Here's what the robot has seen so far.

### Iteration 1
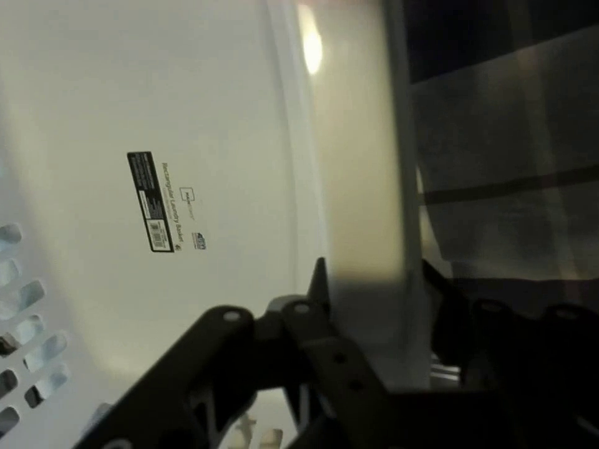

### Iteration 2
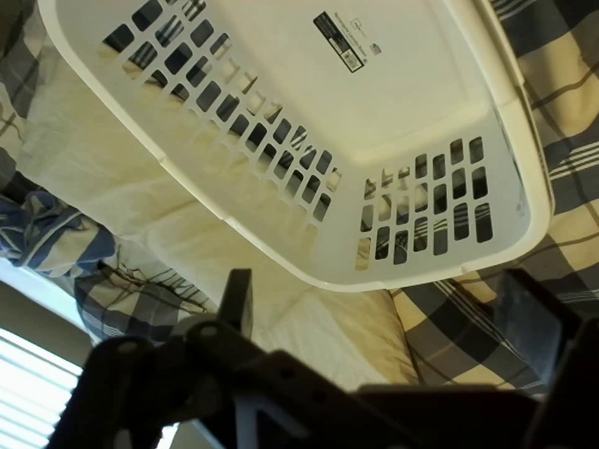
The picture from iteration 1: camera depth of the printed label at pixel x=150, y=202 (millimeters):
442
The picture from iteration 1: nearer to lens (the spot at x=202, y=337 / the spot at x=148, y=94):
spot at x=202, y=337
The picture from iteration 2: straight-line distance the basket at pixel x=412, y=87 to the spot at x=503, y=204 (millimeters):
236
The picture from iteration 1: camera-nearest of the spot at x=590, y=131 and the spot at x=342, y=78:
spot at x=342, y=78
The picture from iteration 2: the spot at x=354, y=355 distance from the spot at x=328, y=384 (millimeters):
972
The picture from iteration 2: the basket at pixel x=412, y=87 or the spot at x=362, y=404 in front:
spot at x=362, y=404
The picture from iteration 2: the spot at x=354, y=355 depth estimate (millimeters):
1018
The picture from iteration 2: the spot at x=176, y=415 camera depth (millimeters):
113
